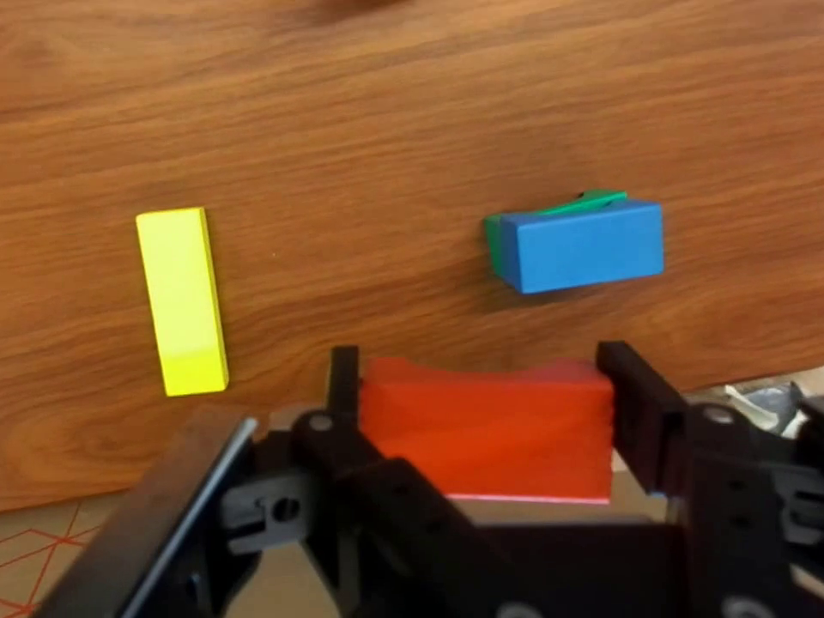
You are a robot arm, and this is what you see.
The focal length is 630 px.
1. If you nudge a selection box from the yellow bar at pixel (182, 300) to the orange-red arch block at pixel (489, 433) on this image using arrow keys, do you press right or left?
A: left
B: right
B
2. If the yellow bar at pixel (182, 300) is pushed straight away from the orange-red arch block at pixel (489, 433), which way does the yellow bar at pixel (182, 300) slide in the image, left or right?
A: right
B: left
B
